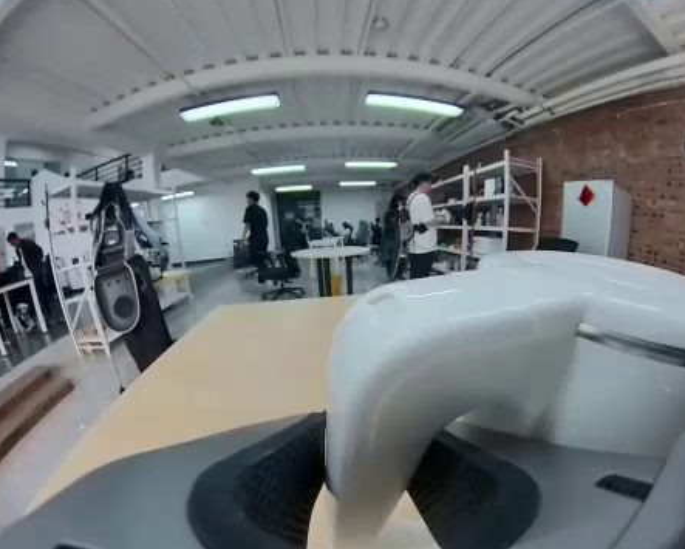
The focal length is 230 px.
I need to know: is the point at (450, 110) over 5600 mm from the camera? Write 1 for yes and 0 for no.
0

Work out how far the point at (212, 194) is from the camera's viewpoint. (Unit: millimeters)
5244 mm

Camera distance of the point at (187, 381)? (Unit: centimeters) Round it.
39 cm

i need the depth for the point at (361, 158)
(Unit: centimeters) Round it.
522 cm

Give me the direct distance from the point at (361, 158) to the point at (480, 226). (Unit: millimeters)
3325 mm

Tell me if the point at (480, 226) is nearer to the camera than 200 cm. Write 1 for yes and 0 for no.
0

